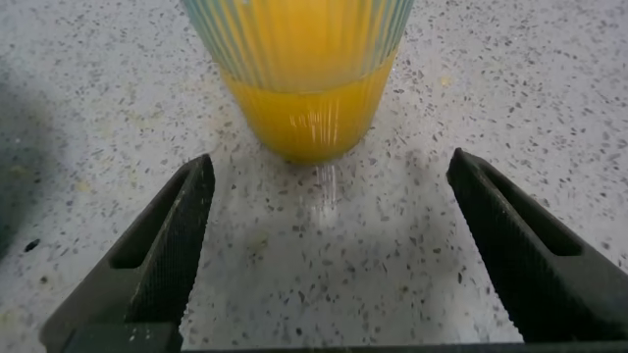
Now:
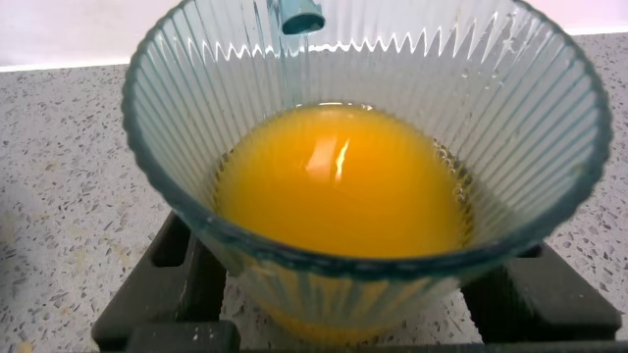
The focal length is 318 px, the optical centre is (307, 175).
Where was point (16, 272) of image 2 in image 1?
[58, 140]
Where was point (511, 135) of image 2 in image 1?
out of view
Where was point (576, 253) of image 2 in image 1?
[499, 85]
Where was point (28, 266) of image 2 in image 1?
[66, 135]
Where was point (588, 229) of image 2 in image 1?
[512, 67]
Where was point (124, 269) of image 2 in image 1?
[142, 130]
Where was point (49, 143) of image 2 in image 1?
[51, 42]
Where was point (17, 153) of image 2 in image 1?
[25, 53]
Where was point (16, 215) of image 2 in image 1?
[43, 101]
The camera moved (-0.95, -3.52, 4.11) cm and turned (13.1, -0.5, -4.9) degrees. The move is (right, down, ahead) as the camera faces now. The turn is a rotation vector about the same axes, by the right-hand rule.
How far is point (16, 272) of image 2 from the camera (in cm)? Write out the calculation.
Same point in image 1: (58, 140)
Lens distortion: small
With the camera's turn undone = (58, 140) rotated by (-13.1, 0.5, 4.9) degrees = (65, 192)
Shift in y = 192 − 272 = -80 px
Pixels from centre = 192 − 175 = 17 px
Depth = (focal length × move down − pixels from centre × move ahead) ÷ shift = (318 × (-3.52) − 17 × 4.11) ÷ (-80) = (-1119.36 − 69.87) ÷ (-80) = -1189.23 ÷ (-80) = 14.9 cm
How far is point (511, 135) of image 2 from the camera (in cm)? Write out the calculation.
Same point in image 1: out of view, so can't triangulate
Estimated depth ≈ 7.9 cm
